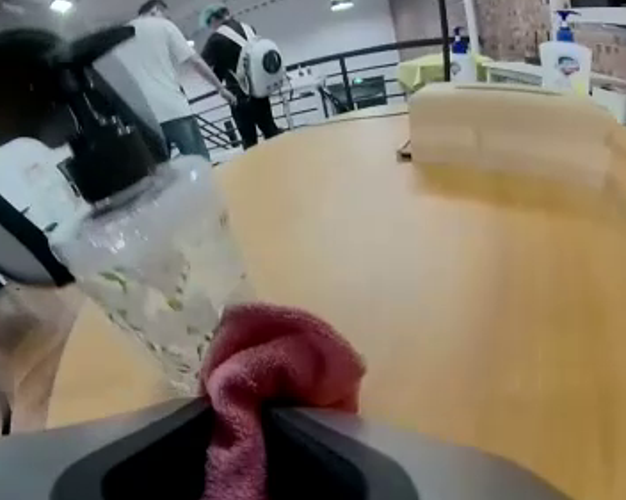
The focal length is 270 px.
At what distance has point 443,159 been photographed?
301mm

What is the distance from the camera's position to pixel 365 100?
342.9 cm

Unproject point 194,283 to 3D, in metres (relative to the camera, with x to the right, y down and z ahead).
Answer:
(-0.039, 0.011, 0.083)

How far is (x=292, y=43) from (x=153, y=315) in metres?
5.102

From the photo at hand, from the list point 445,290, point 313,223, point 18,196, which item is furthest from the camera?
point 18,196

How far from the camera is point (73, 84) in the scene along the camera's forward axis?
6.5cm

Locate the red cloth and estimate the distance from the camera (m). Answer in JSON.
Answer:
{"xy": [276, 356], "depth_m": 0.094}

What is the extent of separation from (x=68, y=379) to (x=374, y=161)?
1.322ft

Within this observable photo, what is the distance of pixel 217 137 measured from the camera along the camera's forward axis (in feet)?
11.878

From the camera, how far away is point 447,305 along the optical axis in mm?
154

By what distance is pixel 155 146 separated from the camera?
9.3cm

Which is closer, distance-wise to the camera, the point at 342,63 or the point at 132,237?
the point at 132,237

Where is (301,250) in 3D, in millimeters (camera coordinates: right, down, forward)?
(-9, 0, 220)

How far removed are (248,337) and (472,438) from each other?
0.104m

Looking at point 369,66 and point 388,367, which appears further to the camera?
point 369,66

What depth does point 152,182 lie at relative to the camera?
0.245 feet

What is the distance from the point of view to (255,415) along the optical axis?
8.5cm

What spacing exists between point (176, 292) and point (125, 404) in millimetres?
112
